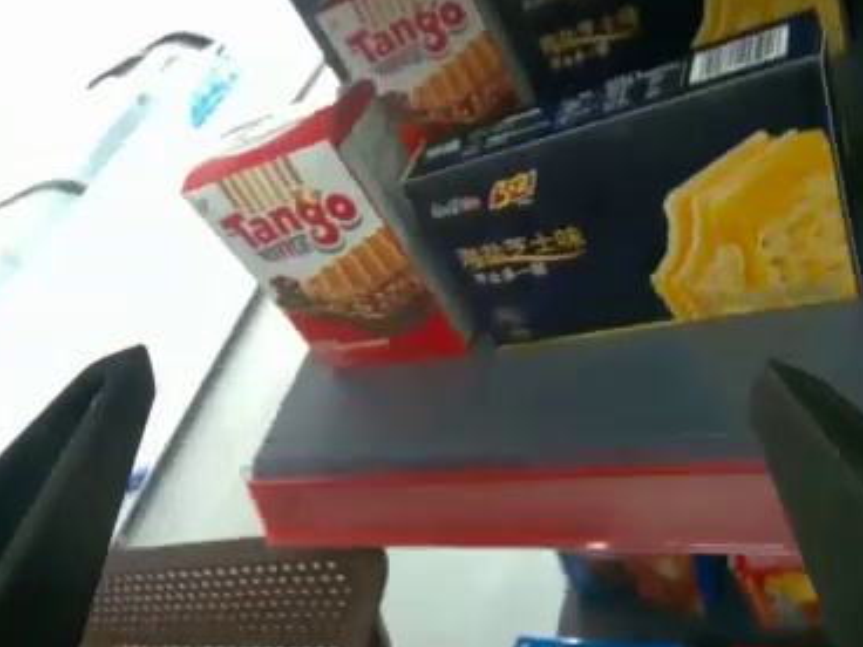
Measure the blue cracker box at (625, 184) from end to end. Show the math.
Physical span ≈ 16.2 cm
Edges: (415, 215), (837, 154)
Span in pixels = √((837 - 415)² + (215 - 154)²) = 426 px
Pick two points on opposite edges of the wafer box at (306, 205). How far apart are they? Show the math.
Physical span ≈ 14.1 cm
Edges: (275, 117), (363, 361)
Span in pixels = √((363 - 275)² + (361 - 117)²) = 259 px
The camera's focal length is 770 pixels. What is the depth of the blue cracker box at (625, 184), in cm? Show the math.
Depth = focal length × physical span / span in pixels = 770 × 16.2 / 426 = 29.3 cm
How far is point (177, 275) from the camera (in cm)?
246.2
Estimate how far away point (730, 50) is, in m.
0.26
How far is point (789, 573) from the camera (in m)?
0.60
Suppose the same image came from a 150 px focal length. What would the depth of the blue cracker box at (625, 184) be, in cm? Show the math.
Depth = focal length × physical span / span in pixels = 150 × 16.2 / 426 = 5.7 cm
